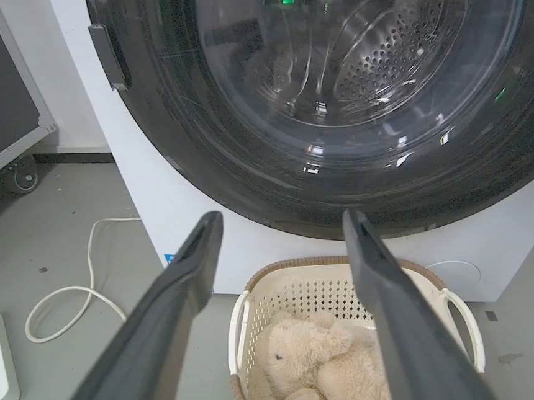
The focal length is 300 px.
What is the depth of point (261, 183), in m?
0.365
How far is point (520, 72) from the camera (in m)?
0.280
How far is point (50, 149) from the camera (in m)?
1.045
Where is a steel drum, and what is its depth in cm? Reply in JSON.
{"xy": [386, 73], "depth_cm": 35.6}
